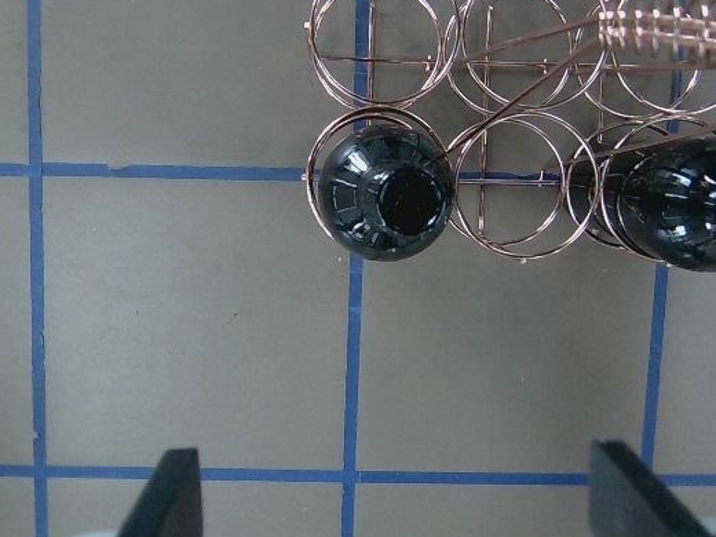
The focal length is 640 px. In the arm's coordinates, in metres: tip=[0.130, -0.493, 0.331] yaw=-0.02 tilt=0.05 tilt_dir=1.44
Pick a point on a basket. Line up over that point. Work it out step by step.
Basket: at (519, 30)
Spot straight below the gripper: (358, 281)
Error right in the picture ≈ 0.123 m
Error up in the picture ≈ 0.188 m
Picture right, in the arm's axes = (cos(yaw), sin(yaw)) = (cos(-0.02), sin(-0.02)) = (1.000, -0.020)
Picture up, in the arm's axes = (-sin(yaw), cos(yaw)) = (0.020, 1.000)
Move = error right × picture right + error up × picture up = 0.123 × (1.000, -0.020) + 0.188 × (0.020, 1.000) = (0.127, 0.186) m
Target = tip + move = (0.130, -0.493) + (0.127, 0.186) = (0.257, -0.307) m
Distance to move = √(0.127² + 0.186²) = 0.225 m
Lined up to begin with (within 0.02 m)? 0.225 ≥ 0.02, so no
